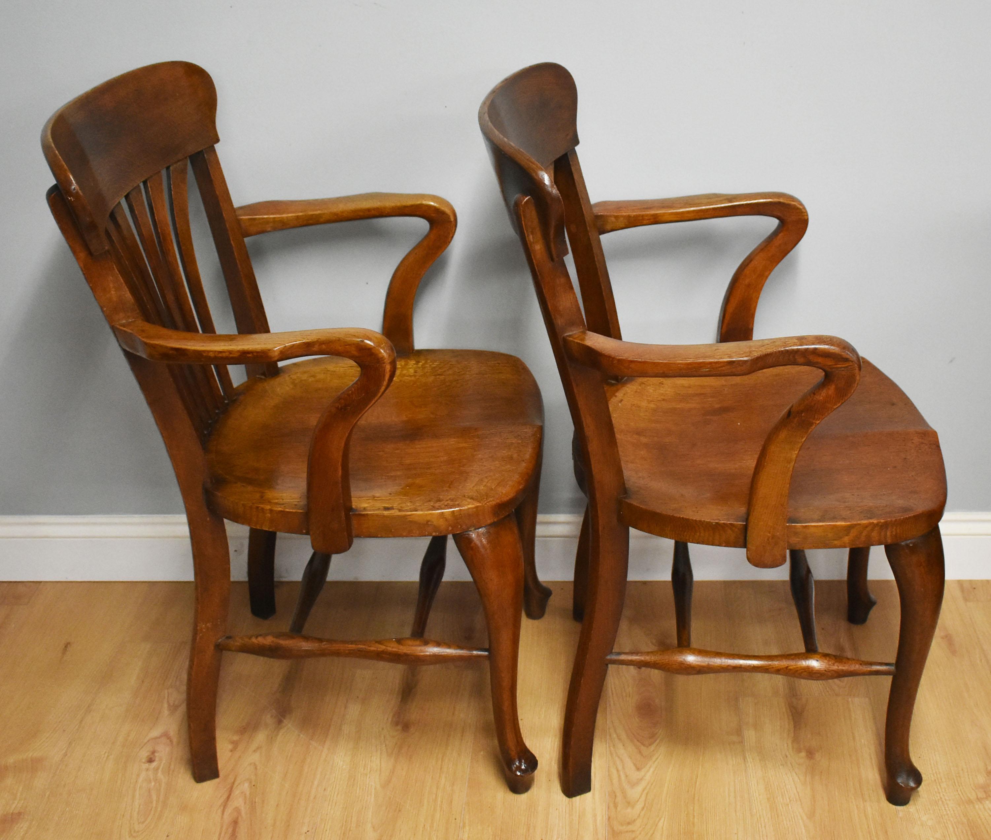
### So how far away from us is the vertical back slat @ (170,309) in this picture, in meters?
Close to 2.03 meters.

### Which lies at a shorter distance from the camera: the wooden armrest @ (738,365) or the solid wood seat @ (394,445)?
Closer: the wooden armrest

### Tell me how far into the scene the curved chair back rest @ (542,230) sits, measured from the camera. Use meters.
Looks like 1.78 meters.

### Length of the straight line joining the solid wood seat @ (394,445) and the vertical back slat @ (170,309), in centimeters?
36 centimeters

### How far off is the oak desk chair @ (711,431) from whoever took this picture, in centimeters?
201 centimeters or so.

